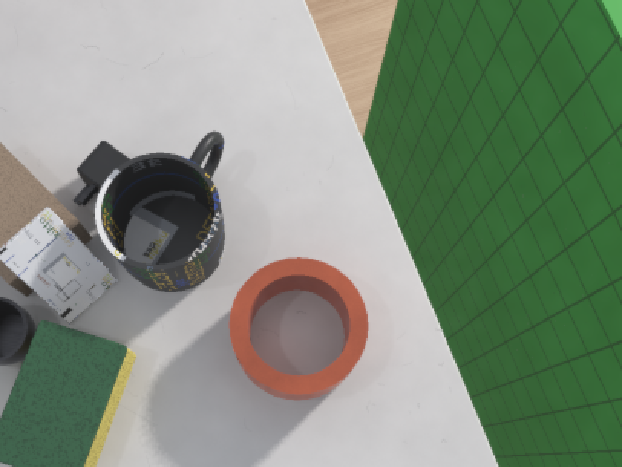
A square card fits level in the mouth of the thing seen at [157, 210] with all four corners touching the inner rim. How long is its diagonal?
approx. 8.2 centimetres
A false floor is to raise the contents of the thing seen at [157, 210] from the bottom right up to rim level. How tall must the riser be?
approx. 7.0 centimetres
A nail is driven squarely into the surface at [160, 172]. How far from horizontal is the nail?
approx. 1°
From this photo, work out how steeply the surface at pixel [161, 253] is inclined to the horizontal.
approx. 0°
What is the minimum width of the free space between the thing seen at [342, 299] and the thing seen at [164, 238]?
approx. 3.3 centimetres
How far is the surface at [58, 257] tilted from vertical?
approx. 44°
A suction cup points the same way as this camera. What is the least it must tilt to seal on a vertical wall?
approx. 71°
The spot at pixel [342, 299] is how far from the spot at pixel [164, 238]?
approx. 16.0 centimetres
